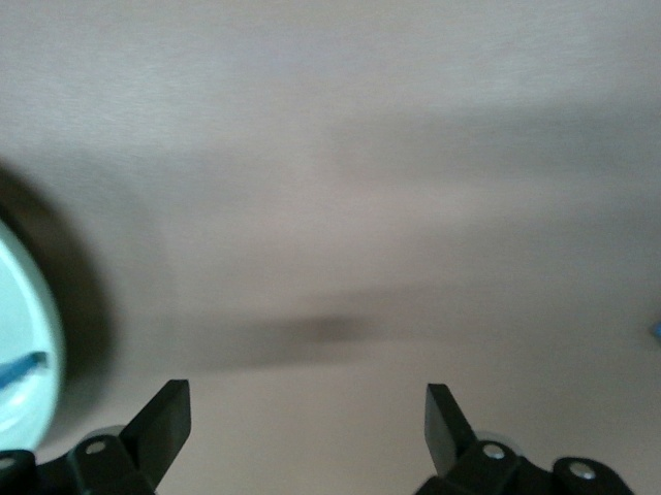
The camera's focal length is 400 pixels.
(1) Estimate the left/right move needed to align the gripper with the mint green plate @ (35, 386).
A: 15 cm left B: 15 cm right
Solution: A
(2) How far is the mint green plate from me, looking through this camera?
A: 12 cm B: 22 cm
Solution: B
